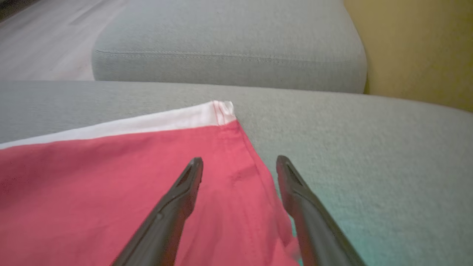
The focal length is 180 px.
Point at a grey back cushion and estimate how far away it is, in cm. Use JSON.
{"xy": [275, 43], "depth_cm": 30.4}
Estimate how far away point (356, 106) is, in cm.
17.8
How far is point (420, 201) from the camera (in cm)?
11.7
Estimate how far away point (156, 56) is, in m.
0.324
